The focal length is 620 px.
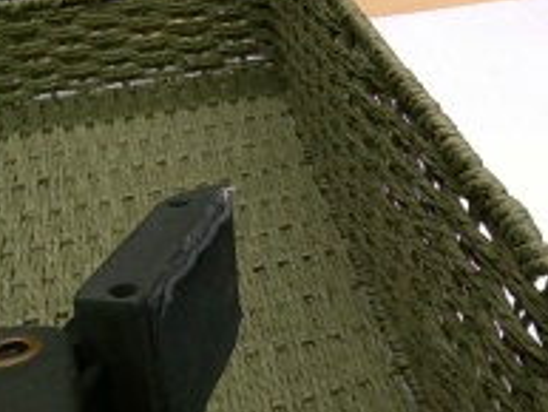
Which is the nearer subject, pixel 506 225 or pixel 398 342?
pixel 506 225

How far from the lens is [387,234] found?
0.228m

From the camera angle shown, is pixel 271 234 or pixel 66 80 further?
pixel 66 80

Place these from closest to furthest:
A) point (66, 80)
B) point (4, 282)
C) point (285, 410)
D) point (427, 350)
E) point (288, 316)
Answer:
point (427, 350) → point (285, 410) → point (288, 316) → point (4, 282) → point (66, 80)

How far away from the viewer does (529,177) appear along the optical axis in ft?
1.075

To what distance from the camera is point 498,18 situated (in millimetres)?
482

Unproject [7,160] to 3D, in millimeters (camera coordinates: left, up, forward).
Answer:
(145, 25, 373)

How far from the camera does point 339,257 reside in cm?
28.8

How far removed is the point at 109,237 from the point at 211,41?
0.162m

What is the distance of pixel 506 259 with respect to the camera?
139mm

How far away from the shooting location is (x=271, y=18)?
1.300 ft

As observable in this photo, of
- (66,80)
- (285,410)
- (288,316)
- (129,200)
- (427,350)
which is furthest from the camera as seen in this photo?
(66,80)

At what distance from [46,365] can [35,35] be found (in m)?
0.363

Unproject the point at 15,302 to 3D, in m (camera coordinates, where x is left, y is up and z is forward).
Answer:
(0.110, -0.043, 0.290)

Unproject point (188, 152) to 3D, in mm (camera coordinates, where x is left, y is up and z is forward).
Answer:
(46, 30, 366)

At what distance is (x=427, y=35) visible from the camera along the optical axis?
0.467 metres

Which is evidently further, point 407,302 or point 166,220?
point 407,302

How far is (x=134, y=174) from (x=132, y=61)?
98 mm

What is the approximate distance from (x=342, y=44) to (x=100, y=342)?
0.626 ft

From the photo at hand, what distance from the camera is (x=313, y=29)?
290 mm

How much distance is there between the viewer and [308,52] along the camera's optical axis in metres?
0.312

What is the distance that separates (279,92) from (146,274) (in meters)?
0.340

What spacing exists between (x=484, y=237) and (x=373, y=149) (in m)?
0.085
